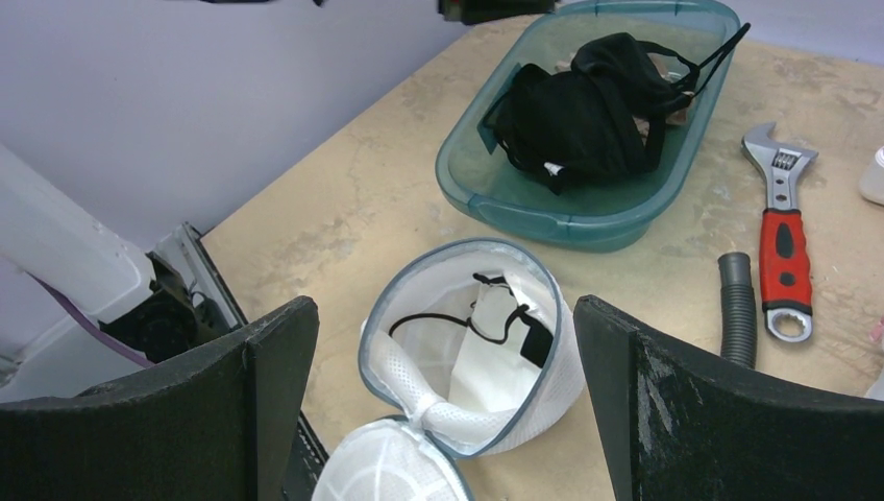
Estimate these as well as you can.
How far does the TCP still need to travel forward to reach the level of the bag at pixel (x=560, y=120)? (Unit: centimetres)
30.3 cm.
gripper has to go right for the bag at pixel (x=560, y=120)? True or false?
True.
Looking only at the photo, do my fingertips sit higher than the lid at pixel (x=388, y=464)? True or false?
True.
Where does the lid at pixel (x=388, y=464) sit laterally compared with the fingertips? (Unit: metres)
Left 0.048 m.
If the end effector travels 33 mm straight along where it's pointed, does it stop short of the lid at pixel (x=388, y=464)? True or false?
False.
